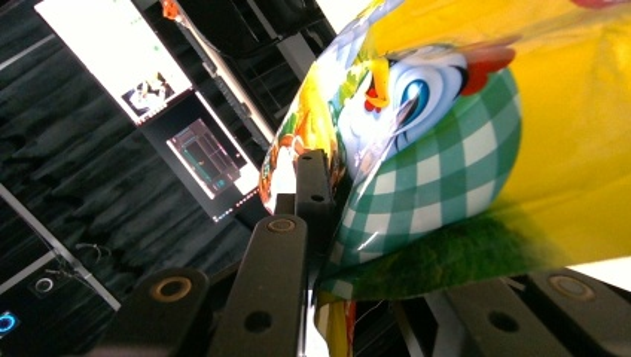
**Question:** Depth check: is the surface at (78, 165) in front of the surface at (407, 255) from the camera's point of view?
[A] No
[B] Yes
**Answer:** [A]

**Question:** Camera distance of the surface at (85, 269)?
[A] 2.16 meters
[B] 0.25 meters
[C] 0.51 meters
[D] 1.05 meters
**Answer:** [A]

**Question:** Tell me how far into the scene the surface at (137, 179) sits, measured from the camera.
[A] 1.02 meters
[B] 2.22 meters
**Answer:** [B]

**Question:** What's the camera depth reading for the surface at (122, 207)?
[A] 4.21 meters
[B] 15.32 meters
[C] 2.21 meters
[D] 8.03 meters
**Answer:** [C]

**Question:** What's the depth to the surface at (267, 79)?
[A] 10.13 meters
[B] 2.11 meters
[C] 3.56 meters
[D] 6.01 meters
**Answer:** [B]

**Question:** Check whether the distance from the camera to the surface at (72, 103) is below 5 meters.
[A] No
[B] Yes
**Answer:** [B]

